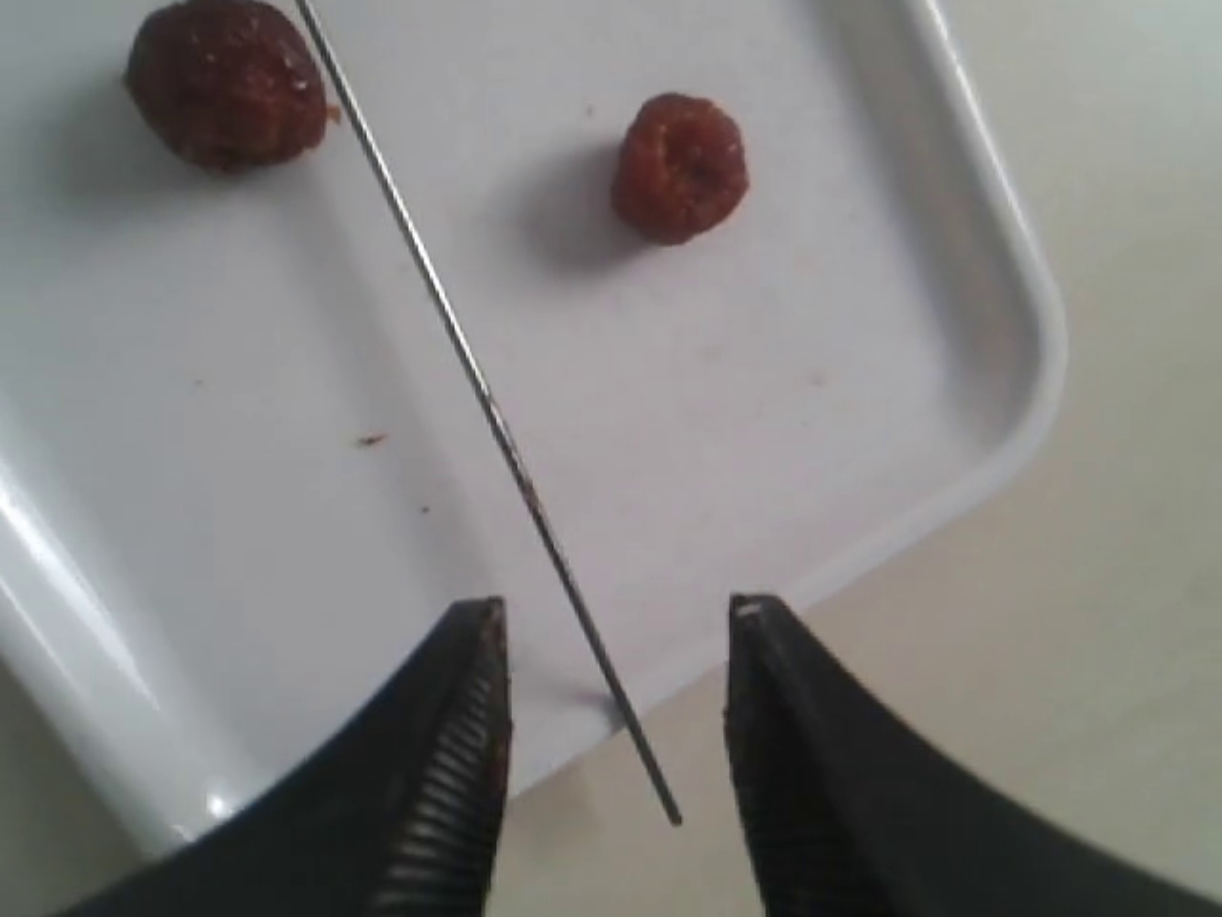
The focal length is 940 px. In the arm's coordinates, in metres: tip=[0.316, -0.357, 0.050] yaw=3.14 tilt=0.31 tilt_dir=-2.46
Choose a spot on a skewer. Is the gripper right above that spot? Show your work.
Skewer: at (499, 425)
Where the gripper would land: (538, 531)
Gap right in the image ≈ -0.007 m
Gap up in the image ≈ 0.021 m
Image right, in the arm's axes = (cos(yaw), sin(yaw)) = (cos(3.14), sin(3.14)) = (-1.000, 0.002)
Image up, in the arm's axes = (-sin(yaw), cos(yaw)) = (-0.002, -1.000)
Move = gap right × image right + gap up × image up = -0.007 × (-1.000, 0.002) + 0.021 × (-0.002, -1.000) = (0.007, -0.021) m
New position = tip + move = (0.316, -0.357) + (0.007, -0.021) = (0.323, -0.378) m
Distance to move = √(0.007² + (-0.021)²) = 0.022 m
Lined up (within 0.02 m)? 0.022 ≥ 0.02, so no
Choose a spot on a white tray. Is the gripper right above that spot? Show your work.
White tray: at (757, 405)
Where the gripper would land: (538, 531)
Gap right in the image ≈ 0.044 m
Gap up in the image ≈ 0.022 m
Image right, in the arm's axes = (cos(yaw), sin(yaw)) = (cos(3.14), sin(3.14)) = (-1.000, 0.002)
Image up, in the arm's axes = (-sin(yaw), cos(yaw)) = (-0.002, -1.000)
Move = gap right × image right + gap up × image up = 0.044 × (-1.000, 0.002) + 0.022 × (-0.002, -1.000) = (-0.044, -0.022) m
New position = tip + move = (0.316, -0.357) + (-0.044, -0.022) = (0.272, -0.379) m
Distance to move = √((-0.044)² + (-0.022)²) = 0.049 m
Lined up (within 0.02 m)? 0.049 ≥ 0.02, so no
